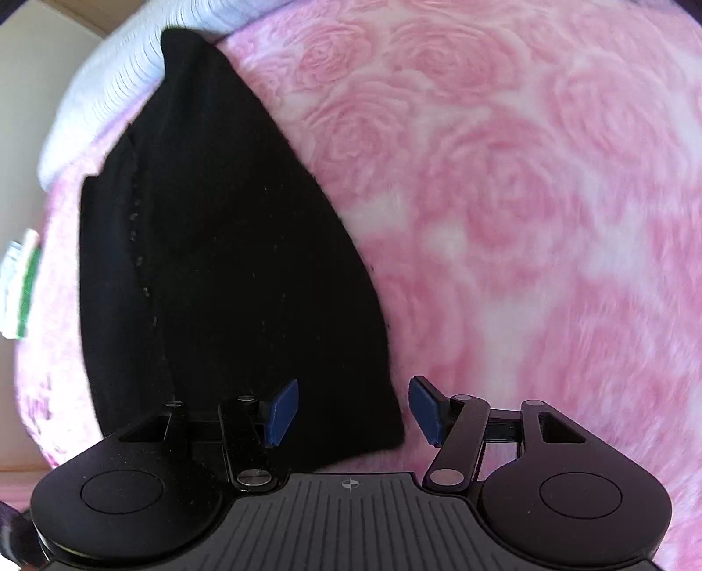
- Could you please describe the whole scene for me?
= A black piece of fabric, possibly a garment, lies on a pink and white surface with a rose pattern. A dark gripper with two blue-tipped fingers reaches in from the bottom edge. A pale ribbed item rests near the top left, and something white and green is visible at the left edge.
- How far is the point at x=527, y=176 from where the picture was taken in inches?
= 6.9
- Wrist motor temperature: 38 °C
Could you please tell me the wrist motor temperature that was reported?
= The wrist motor temperature was reported as 38 °C.
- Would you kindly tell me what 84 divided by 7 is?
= It is 12.
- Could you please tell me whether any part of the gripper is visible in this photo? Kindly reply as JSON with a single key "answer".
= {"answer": "yes"}
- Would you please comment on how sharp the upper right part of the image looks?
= The upper right part of the image looks rather soft and slightly blurry.
